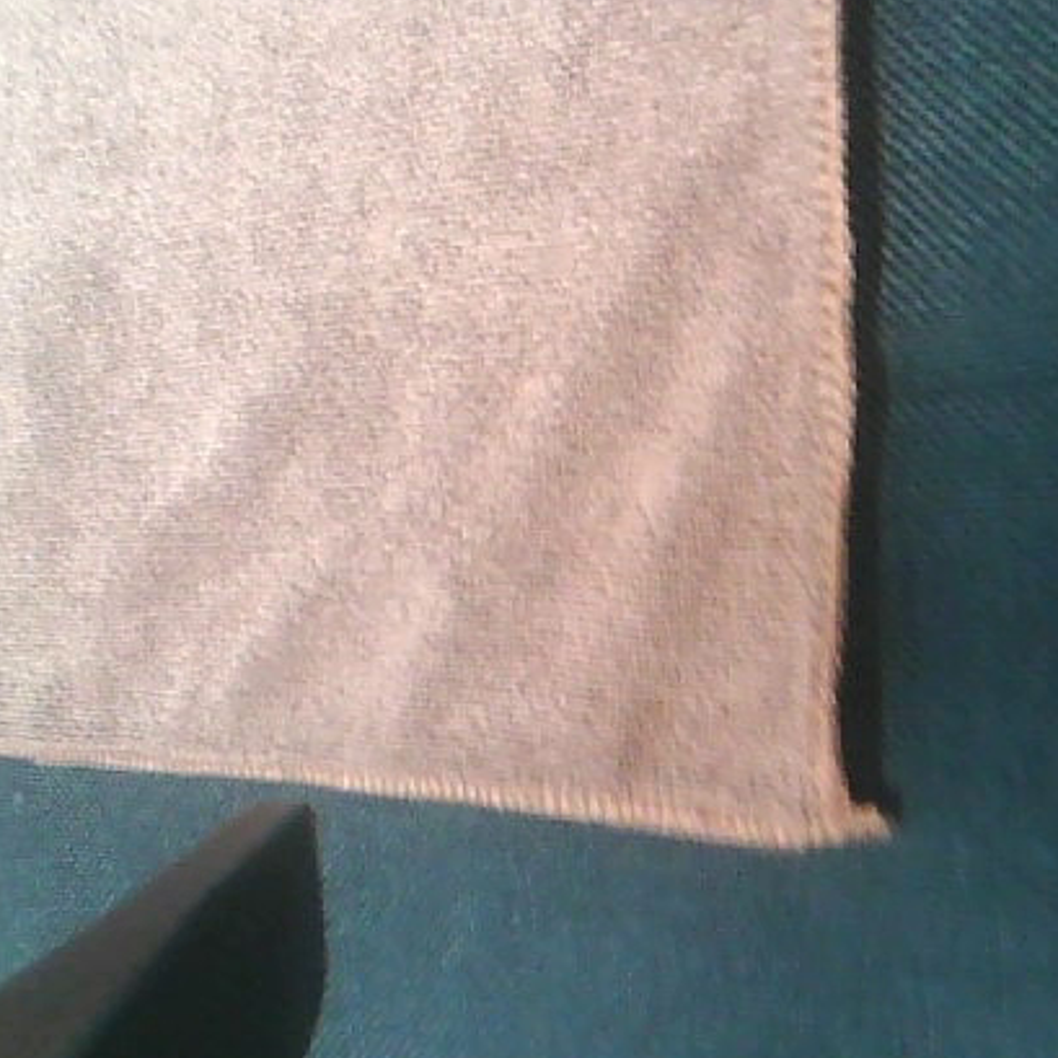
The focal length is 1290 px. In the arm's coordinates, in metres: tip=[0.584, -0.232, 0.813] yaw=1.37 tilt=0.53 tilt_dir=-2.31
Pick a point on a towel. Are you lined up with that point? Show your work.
Towel: pixel (386, 371)
Spot straight below the gripper: (895, 741)
Error right in the image ≈ -0.089 m
Error up in the image ≈ 0.050 m
Image right, in the arm's axes = (cos(yaw), sin(yaw)) = (cos(1.37), sin(1.37)) = (0.199, 0.980)
Image up, in the arm's axes = (-sin(yaw), cos(yaw)) = (-0.980, 0.199)
Move = error right · image right + error up · image up = -0.089 · (0.199, 0.980) + 0.050 · (-0.980, 0.199) = (-0.067, -0.077) m
Goal = tip + move = (0.584, -0.232) + (-0.067, -0.077) = (0.517, -0.309) m
Distance to move = √((-0.067)² + (-0.077)²) = 0.102 m
Lined up (within 0.02 m)? 0.102 ≥ 0.02, so no
